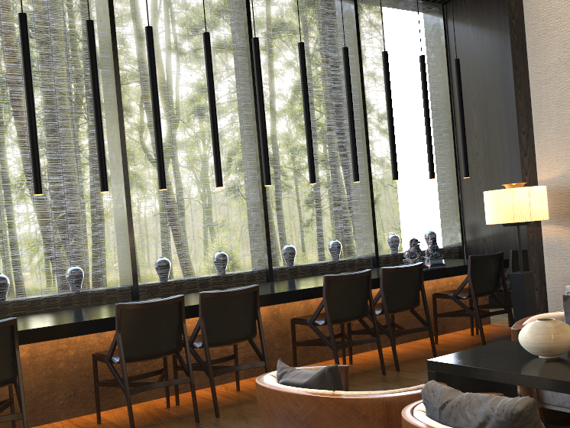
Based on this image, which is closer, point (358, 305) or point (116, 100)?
point (358, 305)

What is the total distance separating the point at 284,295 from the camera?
211 inches

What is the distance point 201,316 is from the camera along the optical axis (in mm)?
4469

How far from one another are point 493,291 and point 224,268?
2.63 meters

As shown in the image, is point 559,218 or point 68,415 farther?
point 68,415

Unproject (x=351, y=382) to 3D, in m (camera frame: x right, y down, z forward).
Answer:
(0.50, 1.27, 5.05)

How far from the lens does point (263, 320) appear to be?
5.62 m

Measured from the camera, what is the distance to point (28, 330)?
168 inches

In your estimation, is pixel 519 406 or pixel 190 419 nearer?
pixel 519 406

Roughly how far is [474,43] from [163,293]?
16.4 feet

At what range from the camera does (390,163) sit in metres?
8.25

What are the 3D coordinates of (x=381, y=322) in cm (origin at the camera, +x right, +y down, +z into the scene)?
(91, 102, 635)

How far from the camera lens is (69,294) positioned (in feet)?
19.7

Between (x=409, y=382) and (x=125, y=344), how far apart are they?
207 centimetres

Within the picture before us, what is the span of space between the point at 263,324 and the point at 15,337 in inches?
89.5

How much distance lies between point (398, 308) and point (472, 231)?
140 inches

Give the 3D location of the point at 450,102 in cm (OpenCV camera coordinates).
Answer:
(215, -144, 883)

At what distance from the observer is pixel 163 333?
4.33m

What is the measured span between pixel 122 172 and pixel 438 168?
4502 mm

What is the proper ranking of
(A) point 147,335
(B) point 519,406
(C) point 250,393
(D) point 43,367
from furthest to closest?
(C) point 250,393 > (D) point 43,367 > (A) point 147,335 > (B) point 519,406

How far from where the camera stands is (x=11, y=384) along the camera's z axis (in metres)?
4.18

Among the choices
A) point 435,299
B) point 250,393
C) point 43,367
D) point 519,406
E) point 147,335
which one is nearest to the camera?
point 519,406

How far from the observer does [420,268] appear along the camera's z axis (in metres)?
5.62
